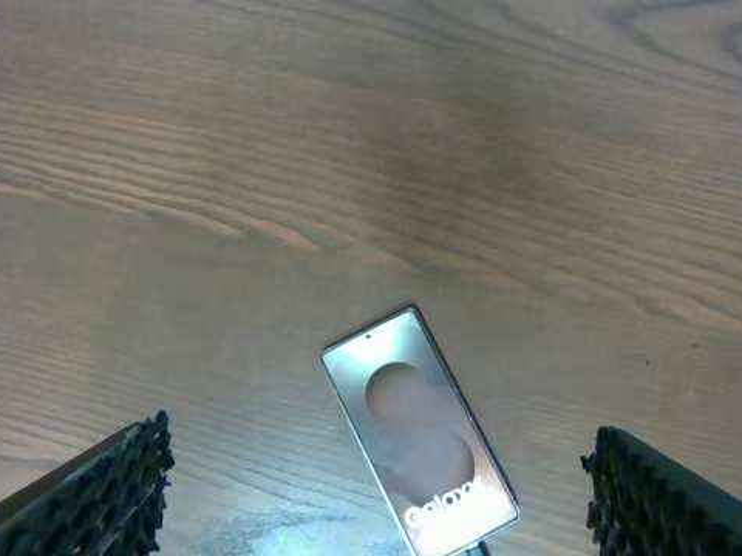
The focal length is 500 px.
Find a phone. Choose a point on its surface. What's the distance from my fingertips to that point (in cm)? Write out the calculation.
Where the fingertips would meet: pixel (385, 456), depth ≈ 9.5 cm
Phone: pixel (445, 488), depth ≈ 34.9 cm
Ahead = object depth - fingertip depth = 34.9 - 9.5 = 25.4 cm
Right of the fingertips ≈ 4.0 cm
Down from the fingertips ≈ 11.3 cm
Total distance = √(ahead² + right² + down²) = √(25.4² + 4.0² + 11.3²) = 28.1 cm
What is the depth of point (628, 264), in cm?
38.5
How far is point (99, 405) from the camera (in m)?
0.36
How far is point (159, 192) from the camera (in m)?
0.39
